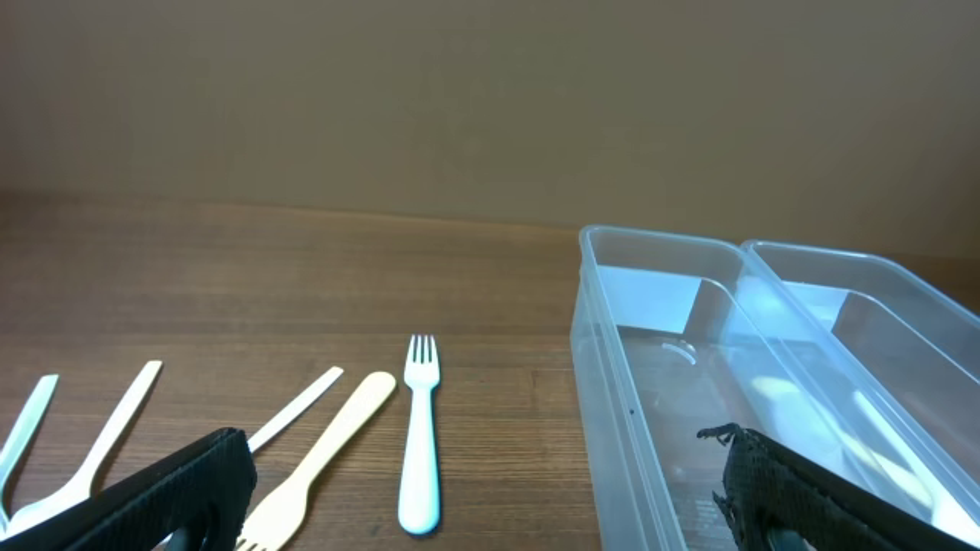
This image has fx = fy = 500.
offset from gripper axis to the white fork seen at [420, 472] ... 1.6 in to the left / 6.2 in down
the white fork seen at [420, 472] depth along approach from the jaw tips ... 5.4 in
